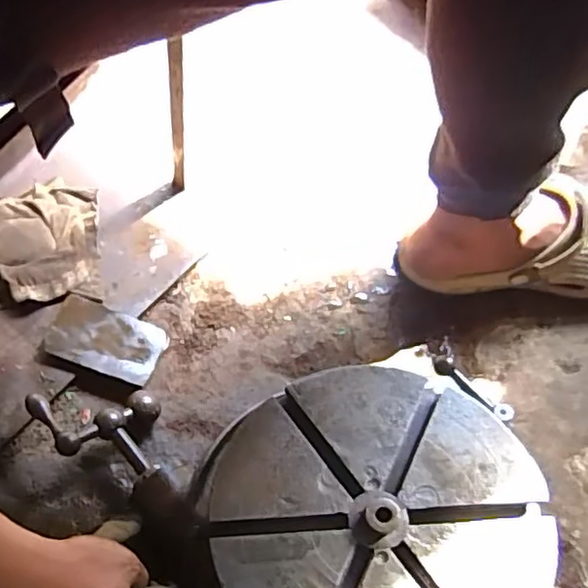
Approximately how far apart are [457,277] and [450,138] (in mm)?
197

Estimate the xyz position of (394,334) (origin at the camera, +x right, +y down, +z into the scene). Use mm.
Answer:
(99, 51, 674)

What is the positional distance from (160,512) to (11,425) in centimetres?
18.0

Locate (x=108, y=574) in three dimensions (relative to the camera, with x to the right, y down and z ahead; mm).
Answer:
(-121, 183, 355)

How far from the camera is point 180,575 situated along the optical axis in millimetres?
457

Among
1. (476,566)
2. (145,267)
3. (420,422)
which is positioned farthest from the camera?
(145,267)

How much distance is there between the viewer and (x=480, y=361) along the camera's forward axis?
666mm

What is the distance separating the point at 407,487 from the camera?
0.45 meters

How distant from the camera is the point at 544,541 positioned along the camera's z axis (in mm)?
446

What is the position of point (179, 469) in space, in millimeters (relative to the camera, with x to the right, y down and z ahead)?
(-102, 155, 508)

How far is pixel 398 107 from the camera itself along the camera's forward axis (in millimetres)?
918

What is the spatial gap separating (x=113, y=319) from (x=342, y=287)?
0.25 metres

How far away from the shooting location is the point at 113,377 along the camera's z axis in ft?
1.90

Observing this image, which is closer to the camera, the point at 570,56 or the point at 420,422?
the point at 570,56

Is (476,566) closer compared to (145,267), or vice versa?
(476,566)

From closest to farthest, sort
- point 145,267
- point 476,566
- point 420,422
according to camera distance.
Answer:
point 476,566 < point 420,422 < point 145,267

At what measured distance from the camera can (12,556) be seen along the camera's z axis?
0.31 meters

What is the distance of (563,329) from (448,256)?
0.15m

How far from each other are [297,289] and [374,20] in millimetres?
428

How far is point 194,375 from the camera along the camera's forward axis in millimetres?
609

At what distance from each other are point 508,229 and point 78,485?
1.495ft

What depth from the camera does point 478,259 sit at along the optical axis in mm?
638
